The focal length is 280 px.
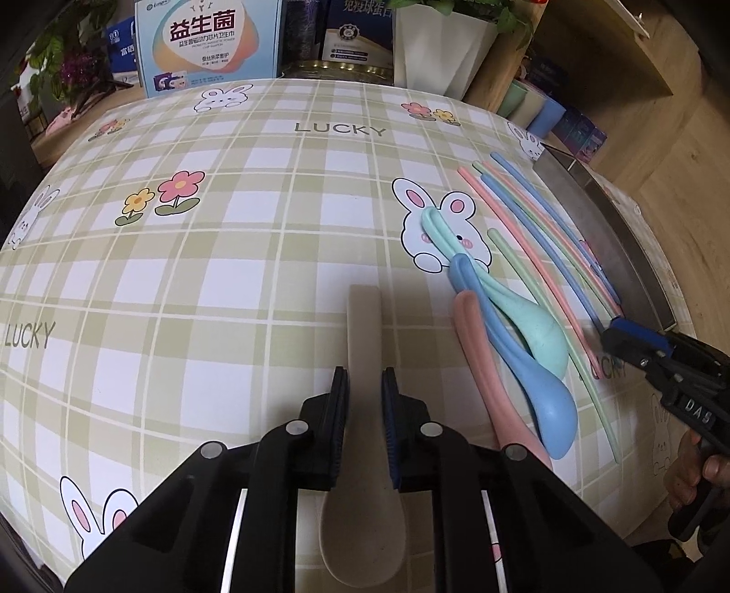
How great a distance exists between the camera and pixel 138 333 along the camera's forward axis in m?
0.118

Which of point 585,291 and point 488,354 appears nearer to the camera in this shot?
point 488,354

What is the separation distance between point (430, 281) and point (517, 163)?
0.853 feet

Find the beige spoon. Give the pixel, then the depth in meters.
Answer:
(362, 524), 0.076 meters

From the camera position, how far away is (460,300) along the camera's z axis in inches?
5.82

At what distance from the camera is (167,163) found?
0.184 metres

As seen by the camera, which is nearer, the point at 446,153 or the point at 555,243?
the point at 555,243

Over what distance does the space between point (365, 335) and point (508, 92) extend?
491 millimetres

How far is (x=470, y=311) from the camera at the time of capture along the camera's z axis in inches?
5.76

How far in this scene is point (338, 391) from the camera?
9.7 centimetres

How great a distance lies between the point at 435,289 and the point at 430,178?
0.379 feet

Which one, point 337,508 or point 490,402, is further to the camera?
point 490,402

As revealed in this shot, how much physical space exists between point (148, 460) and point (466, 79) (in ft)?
1.844

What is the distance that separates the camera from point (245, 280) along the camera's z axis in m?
0.146

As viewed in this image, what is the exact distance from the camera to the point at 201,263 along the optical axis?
0.477 ft

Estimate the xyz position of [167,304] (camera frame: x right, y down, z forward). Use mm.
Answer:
(-109, 1, 129)

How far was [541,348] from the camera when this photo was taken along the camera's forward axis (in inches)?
5.66

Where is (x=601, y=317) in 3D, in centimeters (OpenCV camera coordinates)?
(22.2, 1.3, 19.1)
